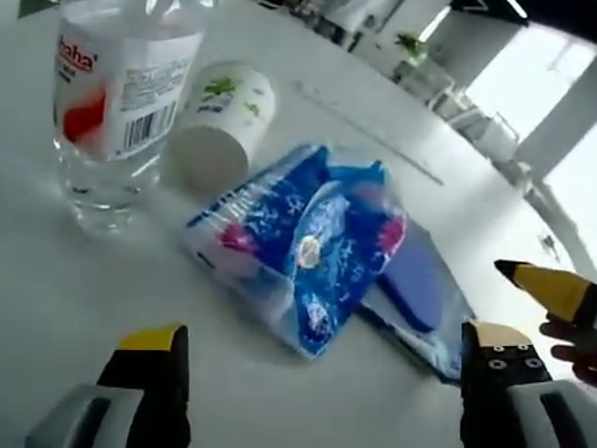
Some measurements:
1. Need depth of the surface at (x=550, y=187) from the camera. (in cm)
The distance from the camera to the surface at (x=550, y=187) is 184.6 cm.
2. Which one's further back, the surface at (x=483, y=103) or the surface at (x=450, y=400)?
Given the surface at (x=483, y=103) and the surface at (x=450, y=400), the farther one from the lens is the surface at (x=483, y=103).
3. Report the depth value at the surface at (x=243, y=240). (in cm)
The camera is separated from the surface at (x=243, y=240) by 16.0 cm.
